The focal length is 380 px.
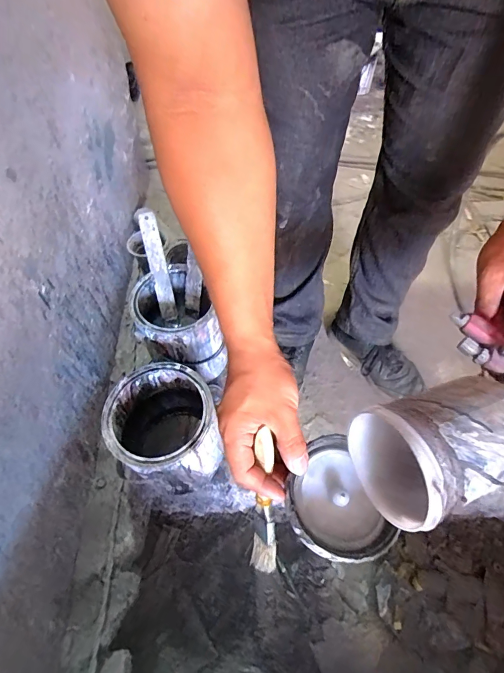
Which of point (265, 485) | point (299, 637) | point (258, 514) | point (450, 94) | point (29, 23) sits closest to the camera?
point (265, 485)

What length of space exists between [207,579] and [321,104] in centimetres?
91.6

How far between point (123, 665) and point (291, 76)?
0.874 metres

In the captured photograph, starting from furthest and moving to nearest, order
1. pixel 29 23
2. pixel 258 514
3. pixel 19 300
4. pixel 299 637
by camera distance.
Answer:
pixel 299 637
pixel 29 23
pixel 19 300
pixel 258 514

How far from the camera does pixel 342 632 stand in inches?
30.01

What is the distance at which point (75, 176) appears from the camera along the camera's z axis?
69.3 centimetres

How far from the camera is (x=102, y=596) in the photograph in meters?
0.623

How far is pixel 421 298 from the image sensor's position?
0.962m

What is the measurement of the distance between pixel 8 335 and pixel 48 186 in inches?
10.28

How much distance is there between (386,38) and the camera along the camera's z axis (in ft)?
1.607

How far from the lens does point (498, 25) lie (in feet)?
1.333

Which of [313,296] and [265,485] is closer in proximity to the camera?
[265,485]

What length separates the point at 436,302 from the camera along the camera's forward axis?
961 mm

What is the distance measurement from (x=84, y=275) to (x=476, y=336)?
658 millimetres

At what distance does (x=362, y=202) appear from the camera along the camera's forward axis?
1.242 m

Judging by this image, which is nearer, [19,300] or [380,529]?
[380,529]

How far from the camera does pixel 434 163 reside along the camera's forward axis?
1.662ft

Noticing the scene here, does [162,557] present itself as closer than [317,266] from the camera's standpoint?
No

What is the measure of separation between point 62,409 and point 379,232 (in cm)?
58.7

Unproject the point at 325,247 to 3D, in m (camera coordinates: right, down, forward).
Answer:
(0.130, -0.157, 0.667)

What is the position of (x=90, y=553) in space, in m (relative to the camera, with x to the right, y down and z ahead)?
(-0.272, 0.366, 0.640)

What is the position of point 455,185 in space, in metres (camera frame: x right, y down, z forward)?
(0.284, -0.211, 0.530)

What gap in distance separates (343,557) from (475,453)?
131mm
